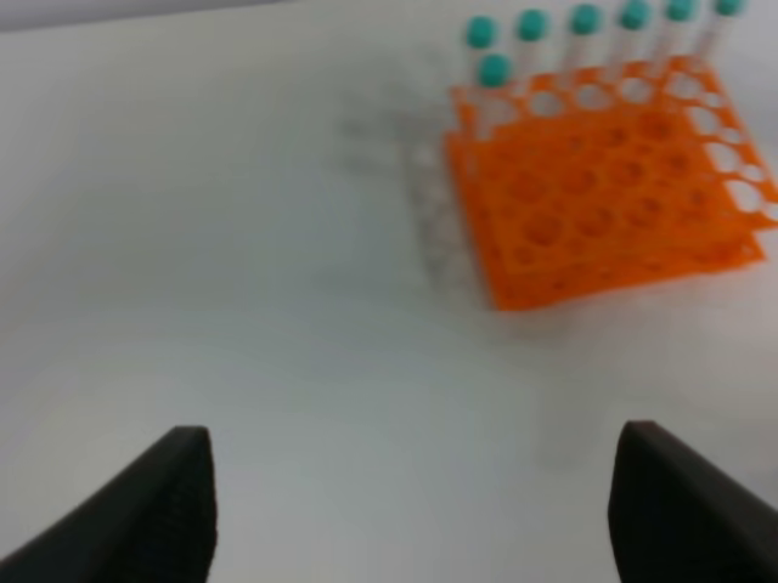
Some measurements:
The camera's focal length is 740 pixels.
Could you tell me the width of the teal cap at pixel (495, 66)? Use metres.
0.019 metres
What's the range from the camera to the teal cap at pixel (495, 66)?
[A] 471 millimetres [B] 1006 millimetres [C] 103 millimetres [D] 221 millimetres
[A] 471 millimetres
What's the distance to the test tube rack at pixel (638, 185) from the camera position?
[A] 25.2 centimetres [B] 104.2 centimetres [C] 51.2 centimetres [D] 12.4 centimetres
[C] 51.2 centimetres
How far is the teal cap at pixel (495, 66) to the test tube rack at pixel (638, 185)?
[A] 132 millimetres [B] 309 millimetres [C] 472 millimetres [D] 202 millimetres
[A] 132 millimetres
